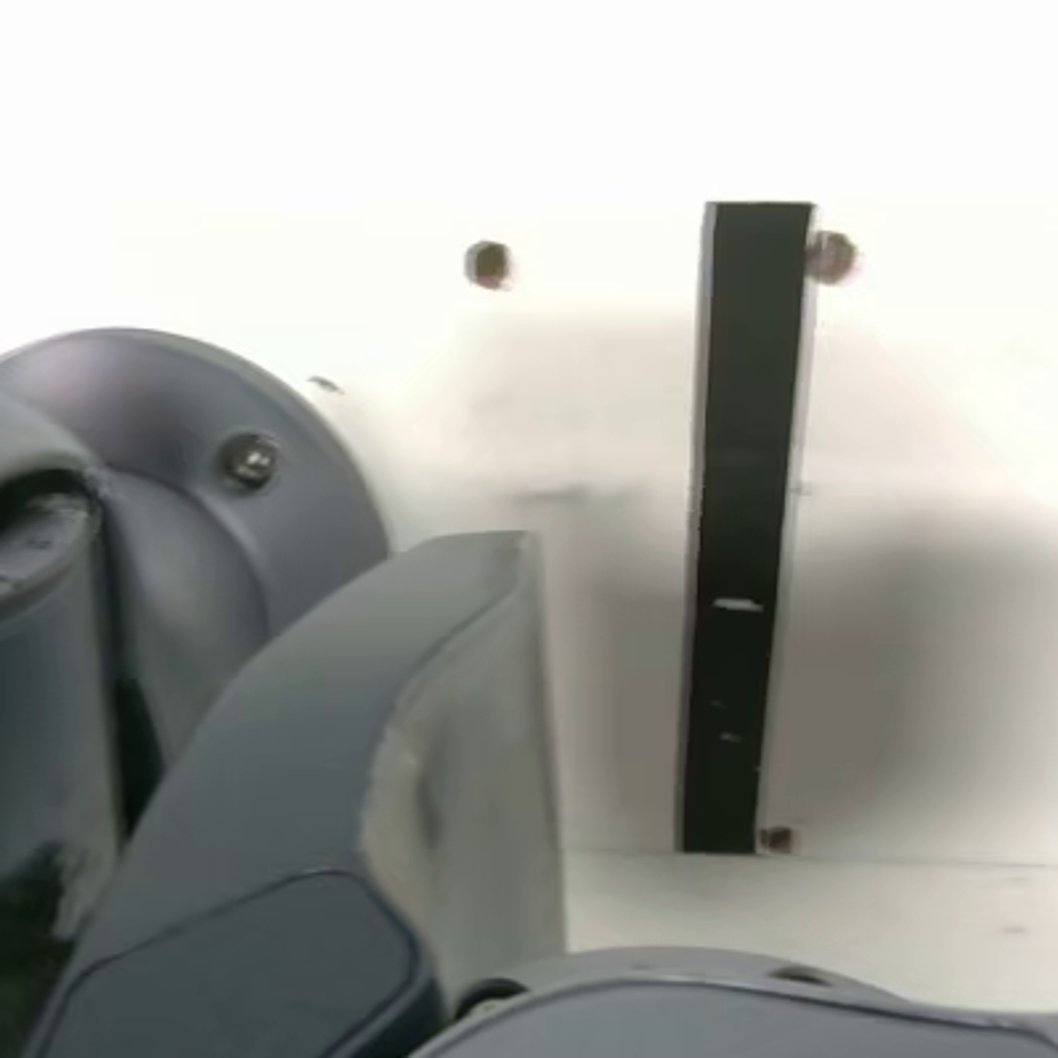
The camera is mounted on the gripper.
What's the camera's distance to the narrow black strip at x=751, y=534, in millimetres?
218

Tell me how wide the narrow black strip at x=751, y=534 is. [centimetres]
2.0

